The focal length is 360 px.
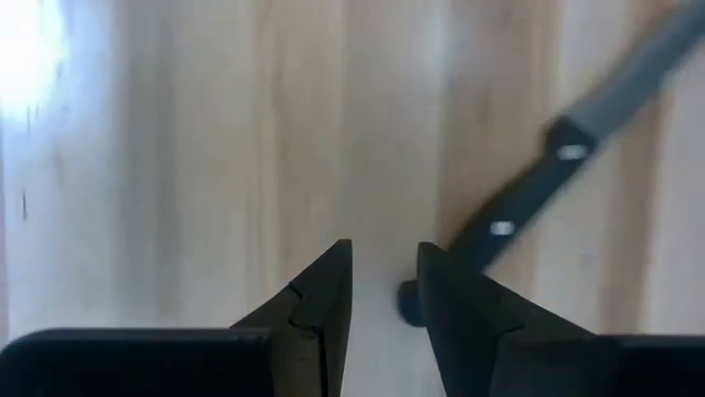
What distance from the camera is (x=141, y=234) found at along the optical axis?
18.2 centimetres

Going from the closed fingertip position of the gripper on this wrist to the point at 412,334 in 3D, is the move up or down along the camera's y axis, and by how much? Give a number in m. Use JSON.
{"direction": "down", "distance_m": 0.043}

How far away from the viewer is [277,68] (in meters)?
0.17

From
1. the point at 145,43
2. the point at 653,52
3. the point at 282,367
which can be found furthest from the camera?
the point at 145,43

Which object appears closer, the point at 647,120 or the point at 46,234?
the point at 647,120

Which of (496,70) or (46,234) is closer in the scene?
(496,70)

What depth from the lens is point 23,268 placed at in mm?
193

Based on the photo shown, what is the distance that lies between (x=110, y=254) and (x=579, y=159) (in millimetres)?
227

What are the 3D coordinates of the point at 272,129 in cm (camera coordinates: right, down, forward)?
(-3.9, -3.5, 16.9)

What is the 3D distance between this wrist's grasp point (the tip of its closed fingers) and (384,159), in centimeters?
6.7

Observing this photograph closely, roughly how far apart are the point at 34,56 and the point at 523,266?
0.26 metres

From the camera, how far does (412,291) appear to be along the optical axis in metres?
0.16

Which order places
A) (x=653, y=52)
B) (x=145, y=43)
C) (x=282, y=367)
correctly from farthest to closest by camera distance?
(x=145, y=43), (x=653, y=52), (x=282, y=367)

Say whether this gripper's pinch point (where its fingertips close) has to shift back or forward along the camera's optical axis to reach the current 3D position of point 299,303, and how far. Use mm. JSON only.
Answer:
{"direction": "back", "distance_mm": 43}

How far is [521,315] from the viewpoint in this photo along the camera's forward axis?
62 mm

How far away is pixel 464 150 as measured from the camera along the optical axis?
0.521 feet

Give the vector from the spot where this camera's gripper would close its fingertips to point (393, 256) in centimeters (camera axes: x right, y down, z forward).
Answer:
(0.8, 0.6, 5.7)

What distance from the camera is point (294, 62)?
0.17 m

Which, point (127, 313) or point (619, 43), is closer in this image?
point (619, 43)

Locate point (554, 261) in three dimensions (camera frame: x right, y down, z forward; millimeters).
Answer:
(89, 26, 157)

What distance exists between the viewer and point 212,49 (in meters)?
0.17

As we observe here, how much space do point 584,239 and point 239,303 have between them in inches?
6.44

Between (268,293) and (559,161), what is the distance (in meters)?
0.14

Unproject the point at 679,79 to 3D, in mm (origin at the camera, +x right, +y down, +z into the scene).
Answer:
(133, -50, 145)

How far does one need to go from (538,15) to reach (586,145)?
0.06 meters

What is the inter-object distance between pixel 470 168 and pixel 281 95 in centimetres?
9.3

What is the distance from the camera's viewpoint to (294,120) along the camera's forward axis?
168 millimetres
